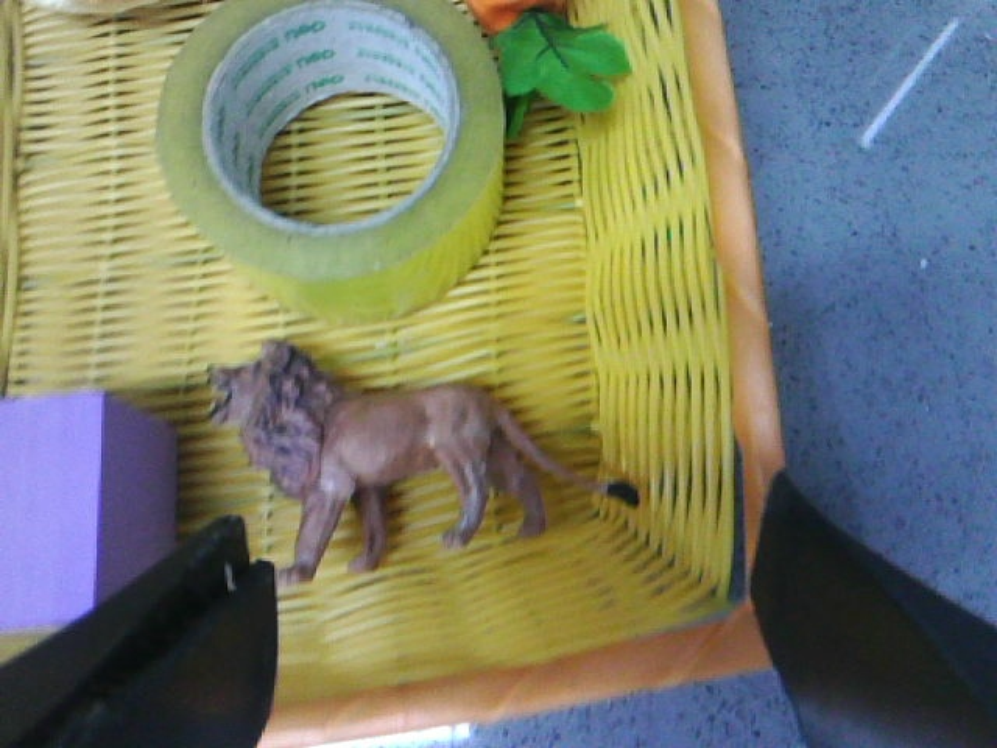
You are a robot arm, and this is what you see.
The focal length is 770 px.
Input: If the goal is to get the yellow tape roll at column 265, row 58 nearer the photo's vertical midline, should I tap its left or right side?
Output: left
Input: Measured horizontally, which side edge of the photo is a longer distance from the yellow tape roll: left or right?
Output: right
